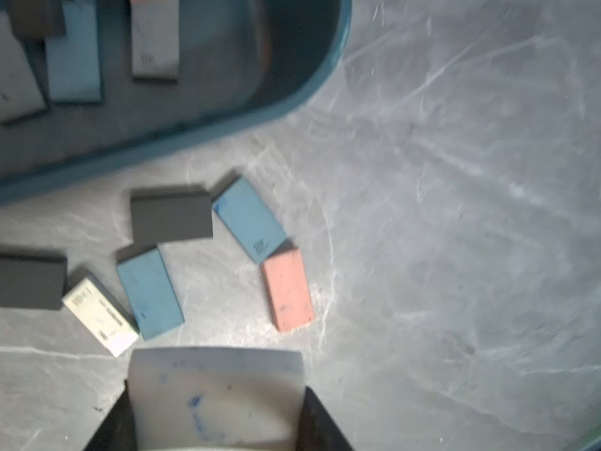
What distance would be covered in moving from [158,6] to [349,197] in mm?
153

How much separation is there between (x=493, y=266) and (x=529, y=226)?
41 mm

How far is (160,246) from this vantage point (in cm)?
18.6

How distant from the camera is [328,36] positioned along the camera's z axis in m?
0.150

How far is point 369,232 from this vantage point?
0.801 ft

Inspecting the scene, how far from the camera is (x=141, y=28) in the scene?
157mm

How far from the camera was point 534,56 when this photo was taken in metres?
0.285

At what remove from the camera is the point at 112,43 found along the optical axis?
0.159 meters

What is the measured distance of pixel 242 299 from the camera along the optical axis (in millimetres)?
212

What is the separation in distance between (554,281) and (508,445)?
12.5 centimetres

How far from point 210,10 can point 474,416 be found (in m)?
0.324

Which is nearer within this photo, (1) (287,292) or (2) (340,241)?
(1) (287,292)

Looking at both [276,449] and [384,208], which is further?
[384,208]

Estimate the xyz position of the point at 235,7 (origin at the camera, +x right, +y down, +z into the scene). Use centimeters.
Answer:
(-3.7, -11.5, 18.6)

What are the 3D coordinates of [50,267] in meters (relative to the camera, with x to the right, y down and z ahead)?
(-0.129, 0.021, 0.154)

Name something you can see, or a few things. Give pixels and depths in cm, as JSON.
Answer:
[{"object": "white eraser", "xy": [218, 415], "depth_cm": 8.5}, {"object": "dark teal storage box", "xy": [338, 45], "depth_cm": 14.6}]

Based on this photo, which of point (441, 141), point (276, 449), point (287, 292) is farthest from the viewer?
point (441, 141)

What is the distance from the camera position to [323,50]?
150 mm
